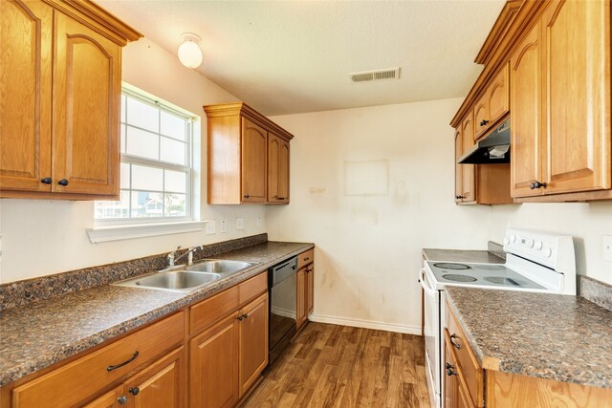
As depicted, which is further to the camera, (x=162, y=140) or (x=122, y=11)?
(x=162, y=140)

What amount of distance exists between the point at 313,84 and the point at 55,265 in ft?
7.35

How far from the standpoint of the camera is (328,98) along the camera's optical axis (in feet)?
9.47

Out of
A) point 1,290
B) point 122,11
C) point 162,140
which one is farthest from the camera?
point 162,140

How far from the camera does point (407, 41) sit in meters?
1.88

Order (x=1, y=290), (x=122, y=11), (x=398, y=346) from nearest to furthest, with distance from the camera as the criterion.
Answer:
1. (x=1, y=290)
2. (x=122, y=11)
3. (x=398, y=346)

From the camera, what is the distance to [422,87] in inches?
102

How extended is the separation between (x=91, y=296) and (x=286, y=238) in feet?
7.25

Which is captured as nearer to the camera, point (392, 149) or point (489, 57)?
point (489, 57)

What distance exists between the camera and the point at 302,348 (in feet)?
8.61

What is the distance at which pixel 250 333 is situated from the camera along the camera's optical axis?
6.19 feet

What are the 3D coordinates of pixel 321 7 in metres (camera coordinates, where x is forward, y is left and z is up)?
(1.57, -0.09, 1.11)

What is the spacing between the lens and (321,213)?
3.26m

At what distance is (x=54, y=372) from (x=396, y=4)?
2.15 metres

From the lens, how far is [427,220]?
2904 mm

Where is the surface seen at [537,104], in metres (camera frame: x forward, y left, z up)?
(1.13, -0.95, 0.41)

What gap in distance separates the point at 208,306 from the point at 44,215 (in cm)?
89

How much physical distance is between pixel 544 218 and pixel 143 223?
2.58 meters

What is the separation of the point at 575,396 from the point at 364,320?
2.43 m

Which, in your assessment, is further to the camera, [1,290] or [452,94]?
[452,94]

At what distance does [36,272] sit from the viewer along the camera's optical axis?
1.27 metres

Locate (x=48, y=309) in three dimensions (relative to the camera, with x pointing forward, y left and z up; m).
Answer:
(1.13, 1.05, -0.43)

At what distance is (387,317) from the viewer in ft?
9.85
